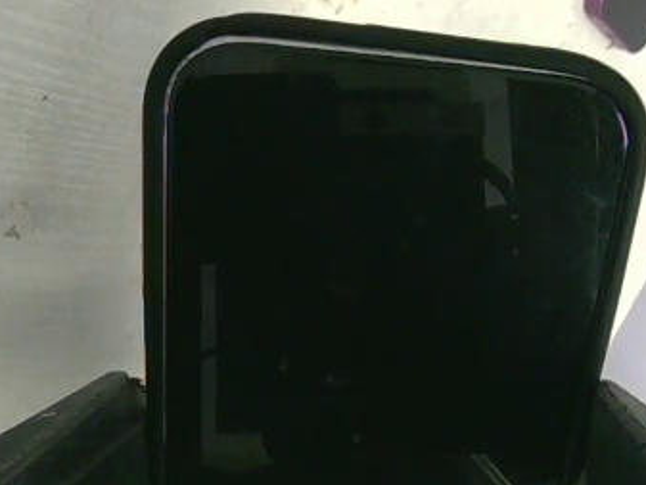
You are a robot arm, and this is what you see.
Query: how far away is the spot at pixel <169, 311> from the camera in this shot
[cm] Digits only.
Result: 12.6
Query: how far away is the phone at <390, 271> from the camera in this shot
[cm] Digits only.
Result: 12.6
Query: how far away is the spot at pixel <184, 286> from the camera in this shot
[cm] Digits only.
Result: 12.5
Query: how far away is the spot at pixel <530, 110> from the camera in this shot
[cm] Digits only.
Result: 12.0
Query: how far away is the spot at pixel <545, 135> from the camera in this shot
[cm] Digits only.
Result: 12.1
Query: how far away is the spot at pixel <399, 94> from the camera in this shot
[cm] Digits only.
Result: 12.0
